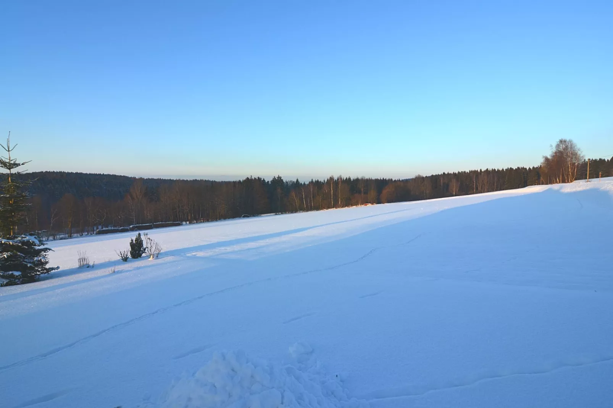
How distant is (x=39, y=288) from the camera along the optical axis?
8.16 metres

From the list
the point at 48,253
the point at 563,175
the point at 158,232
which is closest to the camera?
the point at 48,253

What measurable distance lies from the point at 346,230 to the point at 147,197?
45881mm

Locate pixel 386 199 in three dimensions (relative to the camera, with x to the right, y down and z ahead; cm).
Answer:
(1822, -91, 6569)

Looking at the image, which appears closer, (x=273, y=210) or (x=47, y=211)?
(x=47, y=211)

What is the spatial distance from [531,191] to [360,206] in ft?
65.1

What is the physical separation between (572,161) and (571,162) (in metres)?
0.16

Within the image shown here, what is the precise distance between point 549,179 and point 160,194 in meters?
76.2

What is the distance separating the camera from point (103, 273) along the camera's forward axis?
31.1ft

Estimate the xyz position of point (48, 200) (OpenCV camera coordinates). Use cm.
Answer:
(-4525, -57, 5059)

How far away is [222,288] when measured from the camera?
712 cm

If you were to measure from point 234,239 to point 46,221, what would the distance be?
41.4m

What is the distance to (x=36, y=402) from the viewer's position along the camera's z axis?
319cm

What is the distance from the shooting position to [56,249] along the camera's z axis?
1886 cm

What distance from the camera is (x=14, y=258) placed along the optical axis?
8.80m

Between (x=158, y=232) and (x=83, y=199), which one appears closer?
(x=158, y=232)

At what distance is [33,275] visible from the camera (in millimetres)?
9125

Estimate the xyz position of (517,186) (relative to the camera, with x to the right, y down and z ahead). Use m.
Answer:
(54.72, -4.51, 74.94)

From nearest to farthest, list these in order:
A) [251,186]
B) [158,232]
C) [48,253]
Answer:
1. [48,253]
2. [158,232]
3. [251,186]

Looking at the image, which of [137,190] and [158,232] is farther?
[137,190]

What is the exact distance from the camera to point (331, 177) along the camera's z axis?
64.5 meters

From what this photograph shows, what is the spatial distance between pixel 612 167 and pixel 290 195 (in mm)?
80020

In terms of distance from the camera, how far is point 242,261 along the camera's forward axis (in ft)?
34.1
